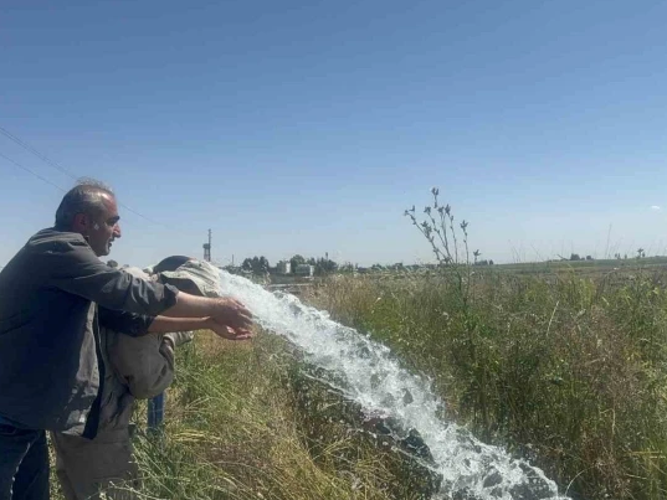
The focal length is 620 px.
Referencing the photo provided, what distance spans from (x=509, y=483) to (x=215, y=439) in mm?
1494

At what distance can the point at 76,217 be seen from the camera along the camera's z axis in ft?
8.90

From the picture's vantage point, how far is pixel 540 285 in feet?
17.1

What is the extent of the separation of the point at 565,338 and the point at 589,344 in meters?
0.13

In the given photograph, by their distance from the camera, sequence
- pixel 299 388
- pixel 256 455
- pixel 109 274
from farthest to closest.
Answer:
pixel 299 388 > pixel 256 455 > pixel 109 274

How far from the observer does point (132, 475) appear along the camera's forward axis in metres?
2.90

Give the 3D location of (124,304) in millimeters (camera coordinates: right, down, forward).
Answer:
(-844, 221, 2460)

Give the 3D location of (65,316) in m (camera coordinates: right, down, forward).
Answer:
(-1.13, 0.28, 2.55)

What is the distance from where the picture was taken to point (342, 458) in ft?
10.5

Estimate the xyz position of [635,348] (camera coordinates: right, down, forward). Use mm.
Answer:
(1851, 604, 3910)

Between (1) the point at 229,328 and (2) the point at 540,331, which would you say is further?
(2) the point at 540,331

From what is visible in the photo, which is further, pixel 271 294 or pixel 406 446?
pixel 271 294

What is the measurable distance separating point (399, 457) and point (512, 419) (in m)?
0.78

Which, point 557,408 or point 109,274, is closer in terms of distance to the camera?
point 109,274

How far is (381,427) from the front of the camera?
10.9ft

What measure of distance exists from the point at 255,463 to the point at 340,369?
1028mm

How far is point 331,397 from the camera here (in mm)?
3884

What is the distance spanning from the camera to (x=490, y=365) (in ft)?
12.1

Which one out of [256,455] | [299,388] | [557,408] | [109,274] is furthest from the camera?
[299,388]

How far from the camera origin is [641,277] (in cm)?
461

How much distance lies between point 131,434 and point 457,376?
194 centimetres

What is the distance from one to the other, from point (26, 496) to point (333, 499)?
1.47 meters

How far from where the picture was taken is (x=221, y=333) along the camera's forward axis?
9.51 ft
